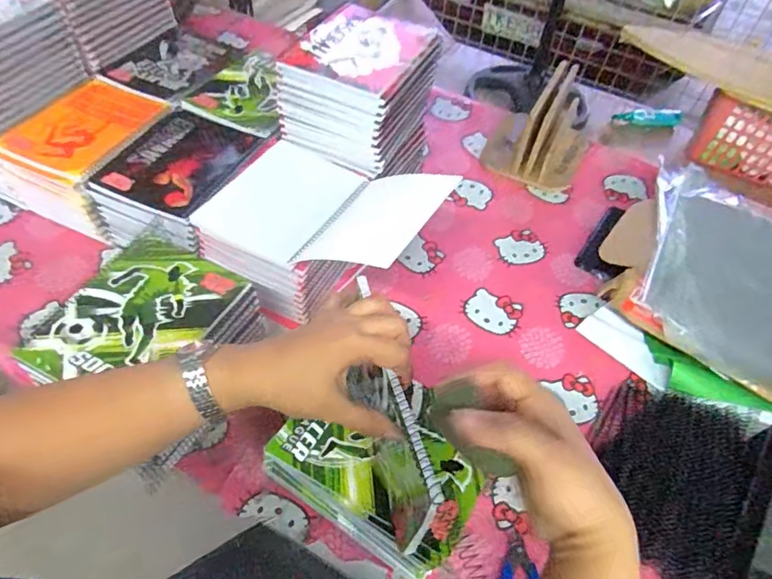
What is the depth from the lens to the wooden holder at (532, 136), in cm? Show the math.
Opposite edges: (571, 64), (519, 182)
True span parallel to the image plane ≈ 22.6 cm
Span in the image = √((571 − 519)² + (182 − 64)²) = 129 px
Focal length ≈ 500 px
Distance from the camera = focal length × true span / span in the image = 500 × 22.6 / 129 = 87.6 cm
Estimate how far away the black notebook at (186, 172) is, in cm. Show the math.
Opposite edges: (88, 187), (264, 141)
True span parallel to the image plane ≈ 25.5 cm
Span in the image = √((264 − 88)² + (187 − 141)²) = 182 px
Distance from the camera = focal length × true span / span in the image = 500 × 25.5 / 182 = 70.1 cm
